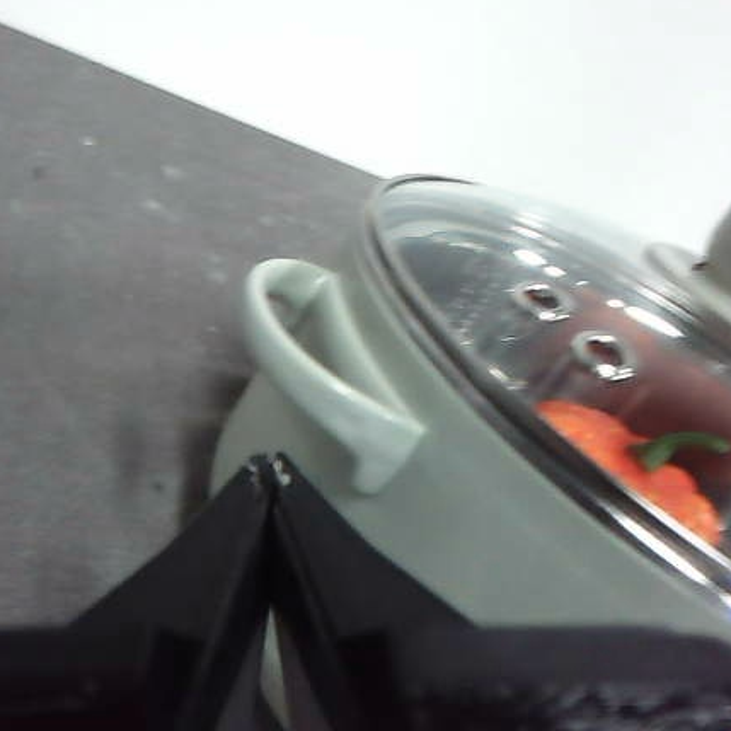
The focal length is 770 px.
How far must the jaws travel forward to reach the level of the steamer @ (460, 474)? Roughly is fine.
Answer: 2 inches.
Looking at the image, how far left or right of the fingertips is the steamer @ (460, 474)? Roughly is fine.
Answer: 2 inches right.
